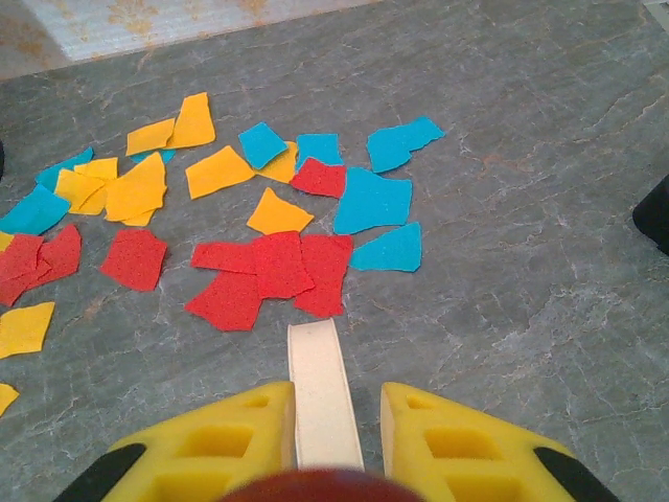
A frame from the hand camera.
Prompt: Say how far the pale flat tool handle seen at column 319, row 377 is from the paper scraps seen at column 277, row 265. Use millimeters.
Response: 181

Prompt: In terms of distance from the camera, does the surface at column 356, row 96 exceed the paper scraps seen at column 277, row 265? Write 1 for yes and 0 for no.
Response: 1

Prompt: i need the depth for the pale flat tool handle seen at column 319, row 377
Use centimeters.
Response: 16.1

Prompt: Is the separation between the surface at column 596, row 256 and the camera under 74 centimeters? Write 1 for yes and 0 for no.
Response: 1

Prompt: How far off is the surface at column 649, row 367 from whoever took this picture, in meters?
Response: 0.262

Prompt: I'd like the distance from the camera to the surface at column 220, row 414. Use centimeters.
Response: 7.4

